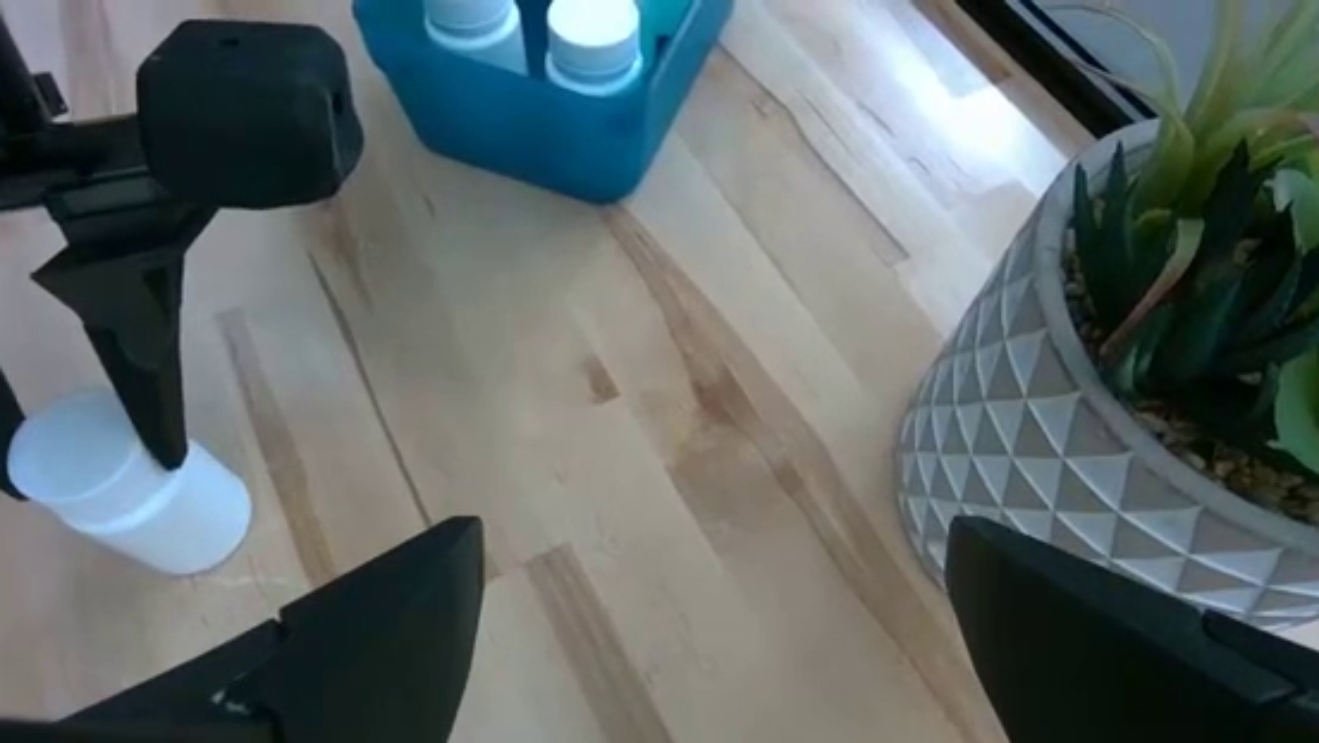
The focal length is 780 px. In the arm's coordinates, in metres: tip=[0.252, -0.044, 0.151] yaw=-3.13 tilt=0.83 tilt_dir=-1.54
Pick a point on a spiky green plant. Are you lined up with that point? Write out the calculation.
Spiky green plant: pixel (1241, 266)
Spot straight below the gripper: (702, 707)
Gap right in the image ≈ 0.108 m
Gap up in the image ≈ 0.067 m
Image right, in the arm's axes = (cos(yaw), sin(yaw)) = (cos(-3.13), sin(-3.13)) = (-1.000, -0.012)
Image up, in the arm's axes = (-sin(yaw), cos(yaw)) = (0.012, -1.000)
Move = gap right × image right + gap up × image up = 0.108 × (-1.000, -0.012) + 0.067 × (0.012, -1.000) = (-0.107, -0.068) m
Target = tip + move = (0.252, -0.044) + (-0.107, -0.068) = (0.145, -0.112) m
Distance to move = √((-0.107)² + (-0.068)²) = 0.127 m
Lined up (within 0.02 m)? 0.127 ≥ 0.02, so no
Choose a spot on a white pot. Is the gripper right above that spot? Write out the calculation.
White pot: pixel (1074, 455)
Spot straight below the gripper: (702, 707)
Gap right in the image ≈ 0.086 m
Gap up in the image ≈ 0.043 m
Image right, in the arm's axes = (cos(yaw), sin(yaw)) = (cos(-3.13), sin(-3.13)) = (-1.000, -0.012)
Image up, in the arm's axes = (-sin(yaw), cos(yaw)) = (0.012, -1.000)
Move = gap right × image right + gap up × image up = 0.086 × (-1.000, -0.012) + 0.043 × (0.012, -1.000) = (-0.085, -0.044) m
Target = tip + move = (0.252, -0.044) + (-0.085, -0.044) = (0.167, -0.088) m
Distance to move = √((-0.085)² + (-0.044)²) = 0.096 m
Lined up (within 0.02 m)? 0.096 ≥ 0.02, so no
